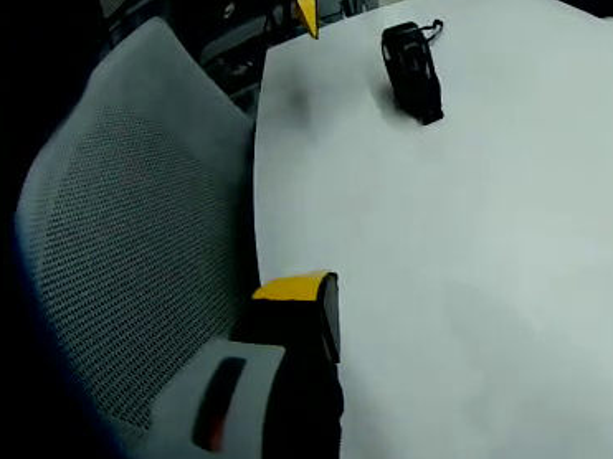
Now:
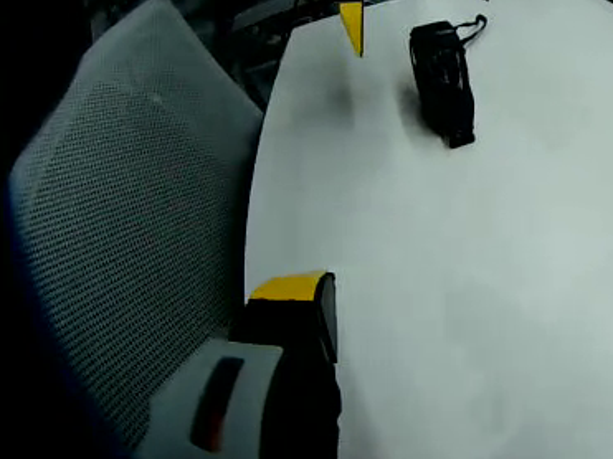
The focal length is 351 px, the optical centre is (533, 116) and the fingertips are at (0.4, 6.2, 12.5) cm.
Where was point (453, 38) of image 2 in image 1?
[418, 34]
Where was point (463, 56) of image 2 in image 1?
[428, 48]
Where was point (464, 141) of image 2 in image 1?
[435, 118]
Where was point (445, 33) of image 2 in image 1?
[411, 31]
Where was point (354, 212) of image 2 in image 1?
[346, 206]
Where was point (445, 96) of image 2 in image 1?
[414, 85]
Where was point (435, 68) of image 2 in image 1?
[406, 58]
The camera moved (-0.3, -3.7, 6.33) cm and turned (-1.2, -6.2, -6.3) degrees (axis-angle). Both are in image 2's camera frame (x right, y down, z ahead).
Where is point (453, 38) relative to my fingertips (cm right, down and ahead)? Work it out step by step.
In image 1: (418, 34)
Lens distortion: too large to triangulate
Depth ~ 28.9 cm
Right of the camera ~ -6.8 cm
Down from the camera ~ -6.6 cm
From the fingertips = (right, down, depth) - fingertips = (-6.8, -6.6, 28.9) - (0.4, 6.2, 12.5) = (-7.2, -12.8, 16.4) cm
Is that point where the fingertips would close? no
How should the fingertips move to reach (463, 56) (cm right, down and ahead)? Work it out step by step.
In image 1: (428, 48)
Lens distortion: too large to triangulate
Depth ~ 29.4 cm
Right of the camera ~ -6.0 cm
Down from the camera ~ -5.1 cm
From the fingertips = (right, down, depth) - fingertips = (-6.0, -5.1, 29.4) - (0.4, 6.2, 12.5) = (-6.4, -11.3, 16.9) cm
Is that point where the fingertips would close? no
